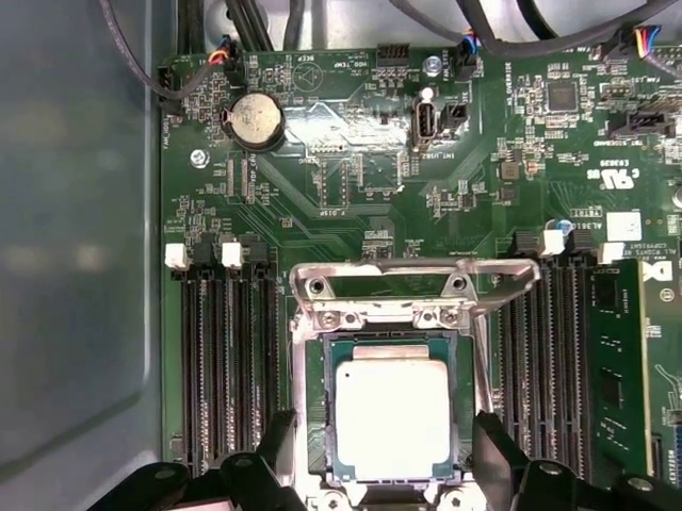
The estimated depth of the green motherboard near (352, 181) from the camera is 7 inches.
Between pixel (345, 16) and pixel (392, 452), the one lying at greater depth is pixel (345, 16).
Between pixel (400, 165) and pixel (87, 441), the one more in the foreground is pixel (87, 441).
The distance from the camera to pixel (308, 211) is 7 inches.
The image puts pixel (31, 283) at a depth of 4 inches.
Pixel (318, 187) sits 7 inches from the camera.
